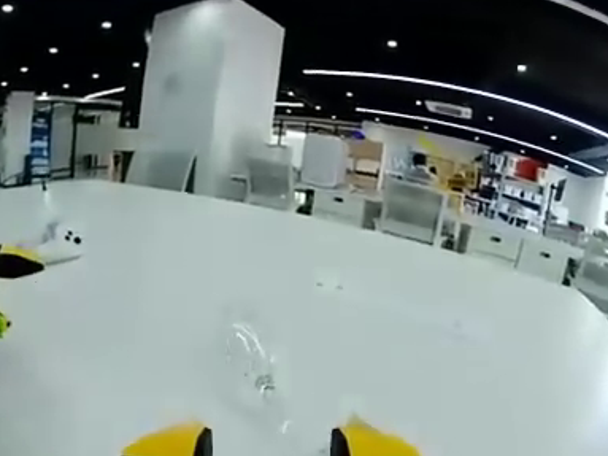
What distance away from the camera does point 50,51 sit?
366.2cm

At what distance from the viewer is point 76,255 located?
50.0cm

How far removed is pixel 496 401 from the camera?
0.941 feet

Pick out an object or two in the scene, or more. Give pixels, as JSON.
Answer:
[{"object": "glass", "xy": [261, 386]}]

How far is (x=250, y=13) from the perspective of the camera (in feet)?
8.785

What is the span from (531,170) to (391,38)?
10.141ft

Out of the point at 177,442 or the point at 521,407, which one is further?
the point at 521,407

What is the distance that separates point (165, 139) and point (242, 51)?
109.0 centimetres

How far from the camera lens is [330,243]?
84.9 cm

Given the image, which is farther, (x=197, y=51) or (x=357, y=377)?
(x=197, y=51)

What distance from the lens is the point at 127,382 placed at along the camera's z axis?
244 mm

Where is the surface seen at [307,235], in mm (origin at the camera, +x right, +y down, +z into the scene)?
(9, 22, 907)

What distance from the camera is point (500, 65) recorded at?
11.056 ft

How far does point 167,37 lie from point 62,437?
11.802ft

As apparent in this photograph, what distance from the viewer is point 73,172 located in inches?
202.72

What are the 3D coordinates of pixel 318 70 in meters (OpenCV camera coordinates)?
(0.254, -2.317, 4.561)

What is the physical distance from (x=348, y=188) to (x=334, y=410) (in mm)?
2464
